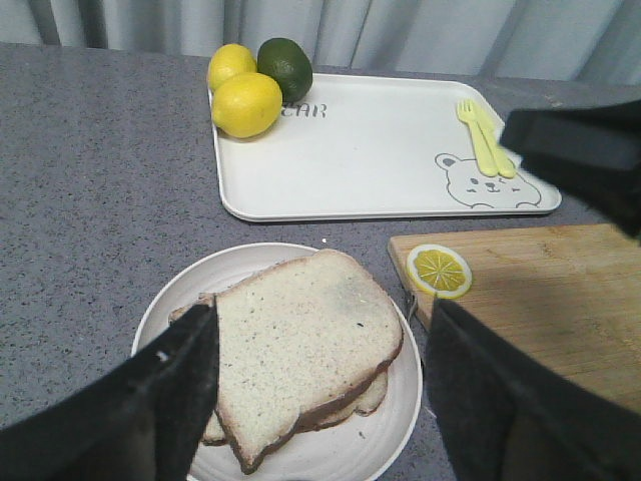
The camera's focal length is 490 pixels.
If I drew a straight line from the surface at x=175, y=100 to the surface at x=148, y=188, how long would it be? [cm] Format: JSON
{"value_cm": 15.1}

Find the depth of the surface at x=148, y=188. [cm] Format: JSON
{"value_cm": 46.3}

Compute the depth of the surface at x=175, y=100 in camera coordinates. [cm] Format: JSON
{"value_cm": 56.8}

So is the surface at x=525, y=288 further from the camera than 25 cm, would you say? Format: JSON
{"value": true}

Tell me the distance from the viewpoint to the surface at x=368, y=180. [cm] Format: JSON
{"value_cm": 52.5}

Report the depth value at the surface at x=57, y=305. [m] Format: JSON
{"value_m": 0.363}

